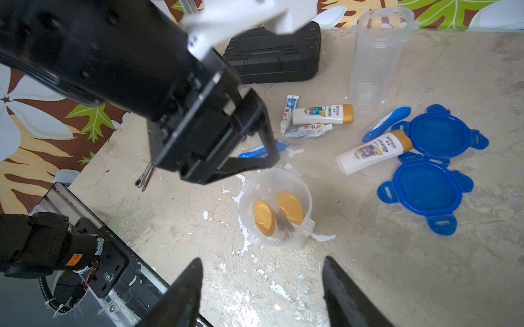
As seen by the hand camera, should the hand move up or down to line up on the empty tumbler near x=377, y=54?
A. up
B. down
A. up
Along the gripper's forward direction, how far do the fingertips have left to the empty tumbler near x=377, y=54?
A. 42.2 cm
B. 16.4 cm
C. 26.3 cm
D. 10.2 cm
C. 26.3 cm
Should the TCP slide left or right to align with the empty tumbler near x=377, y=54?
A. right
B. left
A. right
